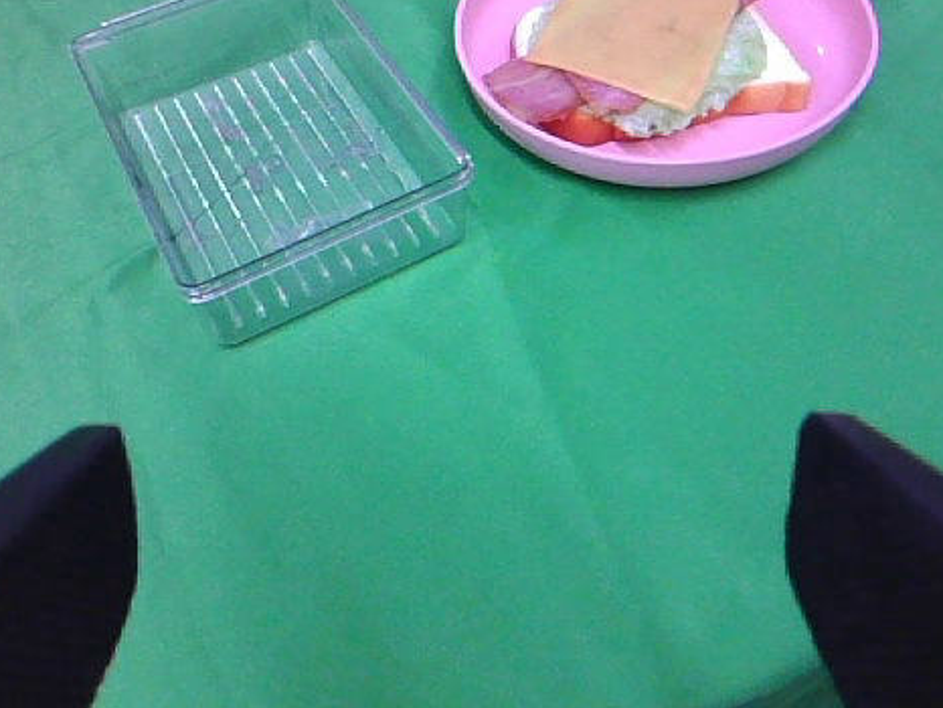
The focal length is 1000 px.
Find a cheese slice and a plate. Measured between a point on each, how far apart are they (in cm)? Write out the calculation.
Cheese slice: pixel (644, 33), depth ~ 50.0 cm
Plate: pixel (814, 3), depth ~ 53.4 cm
Offset in the image plane ~ 9.9 cm
Depth offset = 53.4 - 50.0 = 3.4 cm
Straight-line distance = sqrt(offset in the image plane**2 + depth offset**2) = sqrt(9.9**2 + 3.4**2) = 10.5 cm
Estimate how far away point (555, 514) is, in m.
0.376
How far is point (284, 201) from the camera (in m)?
0.488
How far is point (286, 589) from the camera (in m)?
0.364
